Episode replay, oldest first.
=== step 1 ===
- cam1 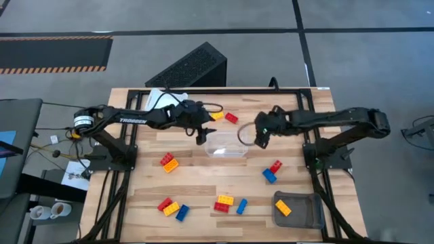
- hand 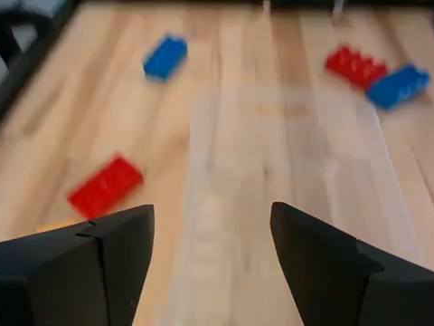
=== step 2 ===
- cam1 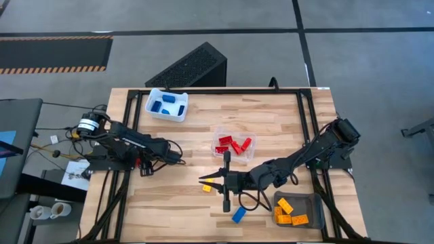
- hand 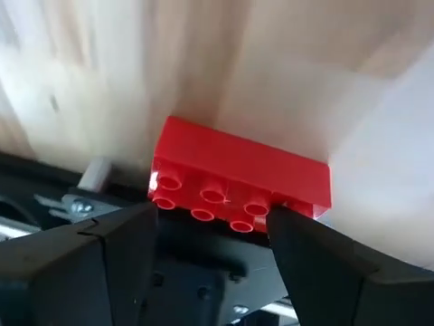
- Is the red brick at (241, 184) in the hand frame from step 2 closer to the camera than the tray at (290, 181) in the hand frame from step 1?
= yes
